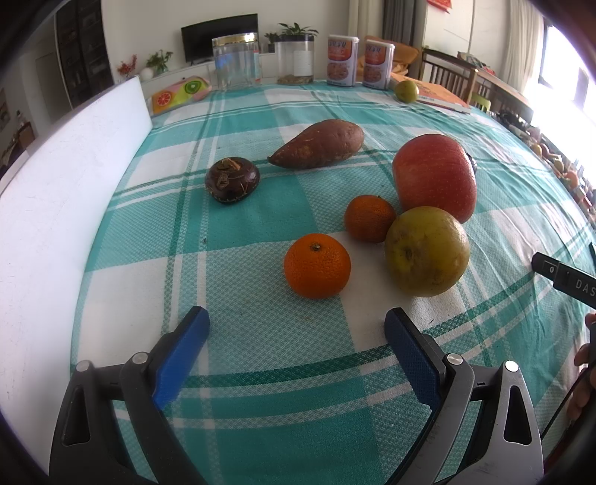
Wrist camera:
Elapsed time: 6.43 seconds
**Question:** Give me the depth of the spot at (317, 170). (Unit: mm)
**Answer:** Approx. 191 millimeters

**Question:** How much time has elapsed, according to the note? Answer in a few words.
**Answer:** 6.43 seconds

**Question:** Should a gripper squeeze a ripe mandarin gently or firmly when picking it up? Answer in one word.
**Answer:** Gently

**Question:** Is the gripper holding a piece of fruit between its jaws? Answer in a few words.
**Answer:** No, the jaws are empty.

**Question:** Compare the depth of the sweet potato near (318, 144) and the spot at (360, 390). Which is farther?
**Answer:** The sweet potato near (318, 144)

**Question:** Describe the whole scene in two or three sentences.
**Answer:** Several pieces of fruit and a sweet potato lie on a checked tablecloth, with two dark gripper jaws reaching in from the near edge. Behind them are clear jars and two matching cans, and farther back is a room with a television, plants and wooden furniture.

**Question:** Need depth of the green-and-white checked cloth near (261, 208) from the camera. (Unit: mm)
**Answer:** Approx. 162 millimeters

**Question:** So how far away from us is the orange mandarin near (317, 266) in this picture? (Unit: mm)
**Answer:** Approx. 108 millimeters

